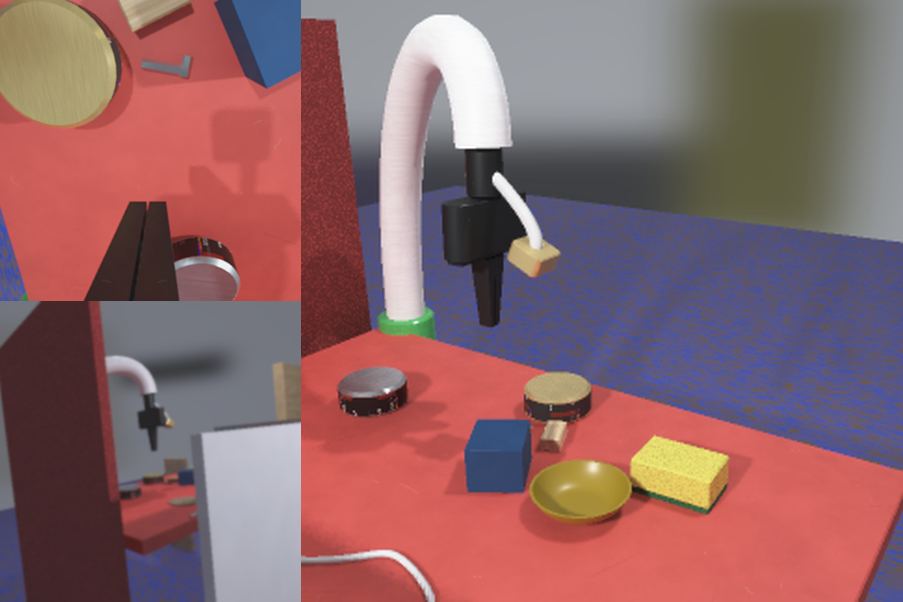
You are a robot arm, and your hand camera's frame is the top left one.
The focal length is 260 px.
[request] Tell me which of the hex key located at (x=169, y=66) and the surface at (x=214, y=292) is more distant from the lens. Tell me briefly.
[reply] That would be the surface at (x=214, y=292).
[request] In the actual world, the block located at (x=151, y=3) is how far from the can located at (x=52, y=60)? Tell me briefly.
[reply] It comes to 7.5 centimetres.
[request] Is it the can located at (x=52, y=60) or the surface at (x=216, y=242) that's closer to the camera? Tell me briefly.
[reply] The can located at (x=52, y=60) is nearer.
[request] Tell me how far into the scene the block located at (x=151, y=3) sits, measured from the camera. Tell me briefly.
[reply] About 17.1 centimetres.
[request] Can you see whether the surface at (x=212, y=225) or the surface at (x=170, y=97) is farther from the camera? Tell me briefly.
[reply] I think the surface at (x=212, y=225).
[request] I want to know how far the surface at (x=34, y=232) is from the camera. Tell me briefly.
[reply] It's about 28.0 centimetres away.
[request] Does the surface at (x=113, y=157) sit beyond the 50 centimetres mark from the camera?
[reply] no
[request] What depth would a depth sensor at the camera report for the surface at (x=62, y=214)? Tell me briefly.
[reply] It's roughly 26.9 centimetres from the lens.
